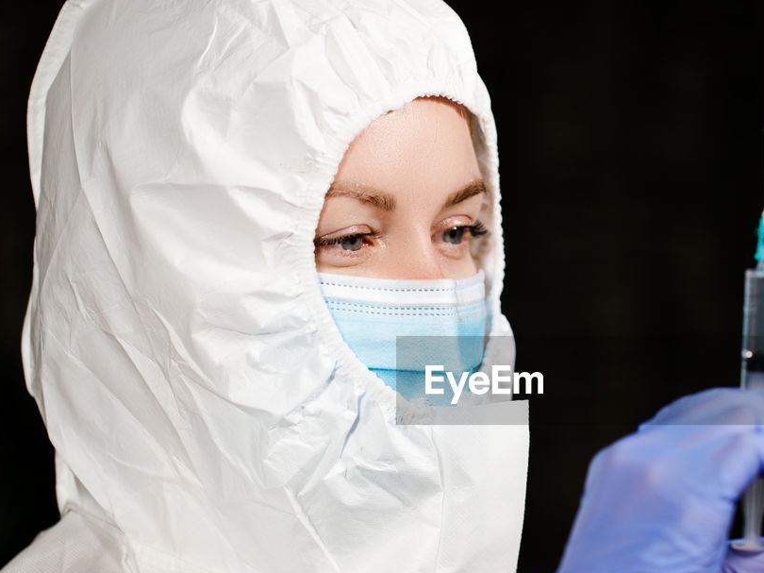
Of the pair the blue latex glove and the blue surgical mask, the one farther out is the blue surgical mask.
